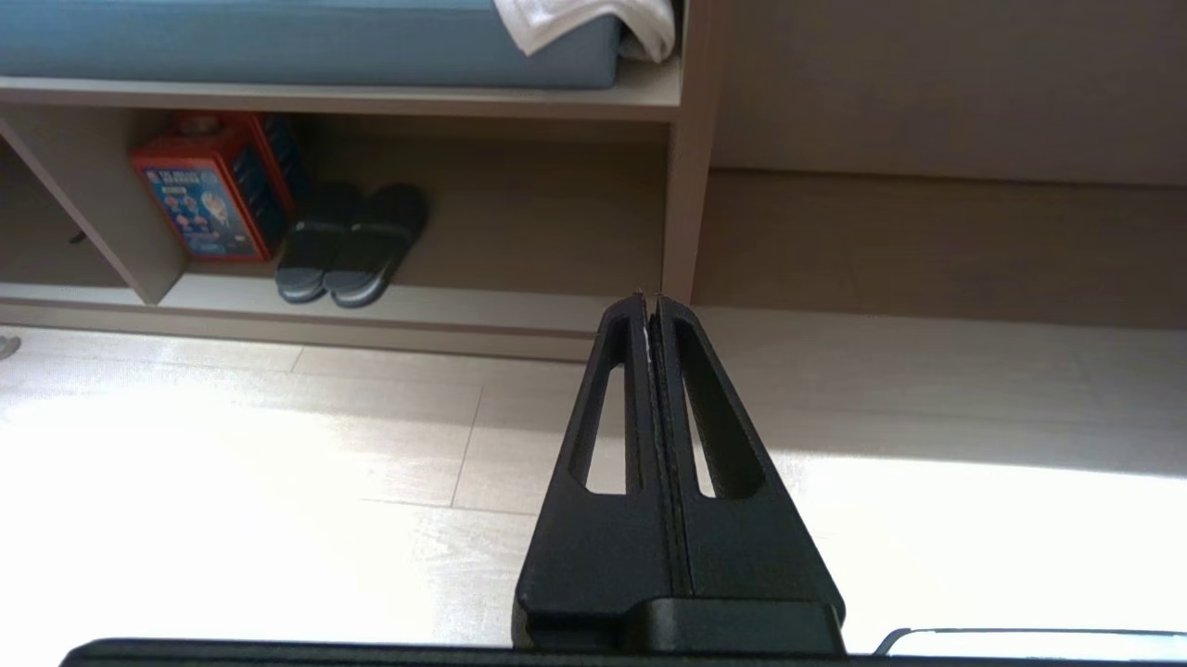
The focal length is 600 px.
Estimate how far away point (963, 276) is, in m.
1.032
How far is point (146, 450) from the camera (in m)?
0.852
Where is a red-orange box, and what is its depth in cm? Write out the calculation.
Location: (204, 174)
Endpoints: (168, 221), (265, 172)
Span in pixels = √((265 - 168)² + (221 - 172)²) = 109 px
True span ≈ 16.3 cm
Depth = focal length · true span / span in pixels = 600 · 16.3 / 109 = 89.7 cm
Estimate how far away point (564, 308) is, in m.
0.913
